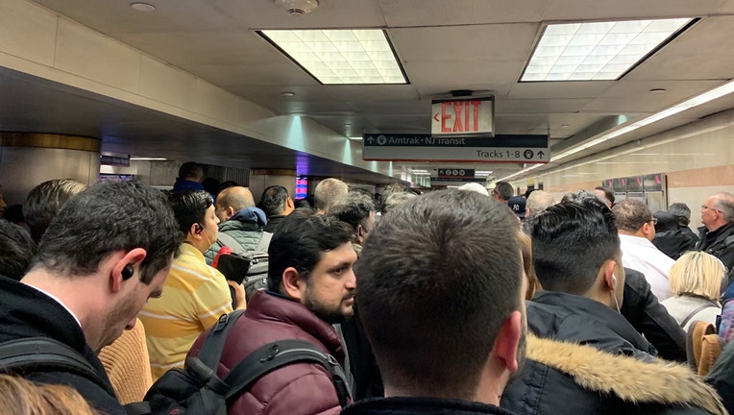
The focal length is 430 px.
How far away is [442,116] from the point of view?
205 inches

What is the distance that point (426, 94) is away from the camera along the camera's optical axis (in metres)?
5.16

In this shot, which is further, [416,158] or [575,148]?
[575,148]

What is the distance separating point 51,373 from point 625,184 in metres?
10.7

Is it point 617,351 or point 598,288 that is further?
point 598,288

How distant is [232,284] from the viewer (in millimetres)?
2307

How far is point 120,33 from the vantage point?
10.9 ft

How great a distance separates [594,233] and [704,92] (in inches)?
192

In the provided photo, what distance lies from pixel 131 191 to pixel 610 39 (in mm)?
3726

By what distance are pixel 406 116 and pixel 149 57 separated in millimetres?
3814

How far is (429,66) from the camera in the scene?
4.06 m

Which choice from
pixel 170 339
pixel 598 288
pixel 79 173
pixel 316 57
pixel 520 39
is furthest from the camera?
pixel 79 173

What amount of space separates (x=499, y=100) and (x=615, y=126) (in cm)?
290

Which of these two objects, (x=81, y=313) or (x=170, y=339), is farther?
(x=170, y=339)

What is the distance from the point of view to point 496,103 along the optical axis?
220 inches

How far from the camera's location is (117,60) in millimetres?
3527

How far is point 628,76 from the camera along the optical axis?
4.36 metres

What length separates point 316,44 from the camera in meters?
3.66

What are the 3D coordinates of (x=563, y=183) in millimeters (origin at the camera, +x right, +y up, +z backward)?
(6873, 857, -15008)

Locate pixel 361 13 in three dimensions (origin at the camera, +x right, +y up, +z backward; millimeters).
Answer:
(-36, 1315, -2914)

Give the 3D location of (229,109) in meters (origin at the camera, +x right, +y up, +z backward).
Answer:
(-1.66, 1.19, -5.18)

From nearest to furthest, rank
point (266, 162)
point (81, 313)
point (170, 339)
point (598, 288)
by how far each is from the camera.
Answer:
point (81, 313) < point (598, 288) < point (170, 339) < point (266, 162)

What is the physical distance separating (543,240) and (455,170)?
15.9 m
